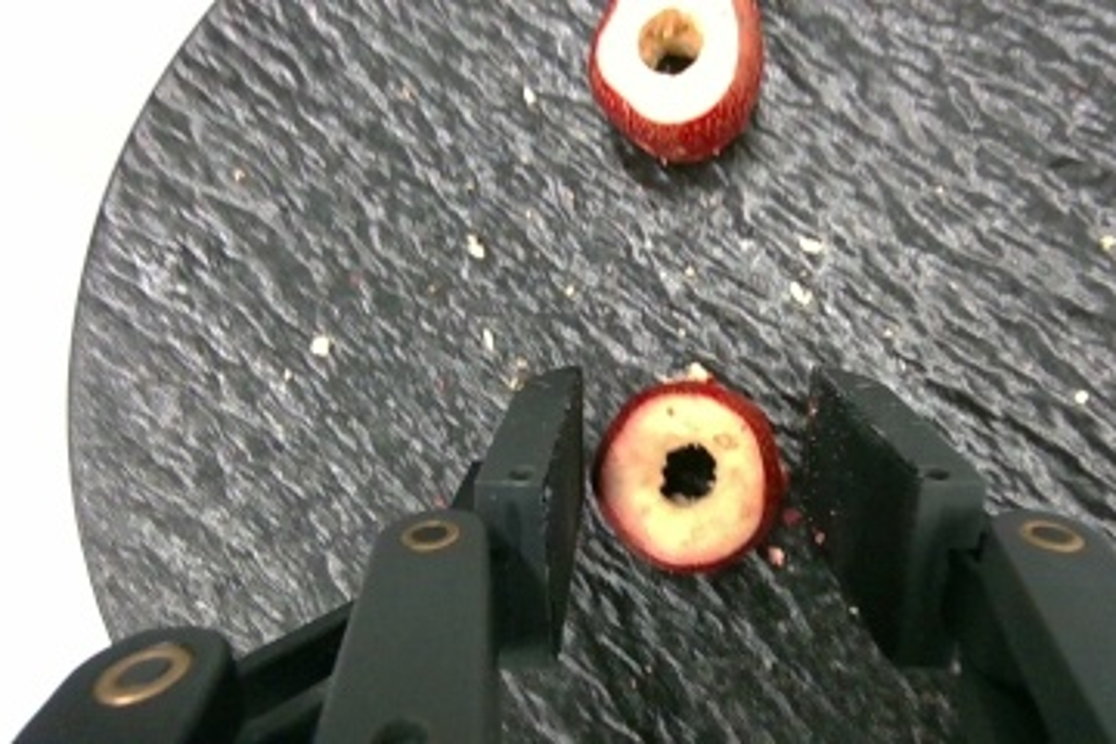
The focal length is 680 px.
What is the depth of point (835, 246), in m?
0.120
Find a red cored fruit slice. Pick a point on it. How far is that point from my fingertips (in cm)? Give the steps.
Where the fingertips would meet: pixel (690, 410), depth: about 11.2 cm
Red cored fruit slice: pixel (686, 466), depth: about 10.6 cm
Ahead = object depth - fingertip depth = 10.6 - 11.2 = -0.6 cm
Right of the fingertips: about -0.1 cm
Down from the fingertips: about 0.8 cm
Distance = sqrt(ahead^2 + right^2 + down^2) = sqrt((-0.6)^2 + (-0.1)^2 + 0.8^2) = 1.0 cm
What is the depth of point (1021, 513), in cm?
7.0
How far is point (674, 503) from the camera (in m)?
0.104
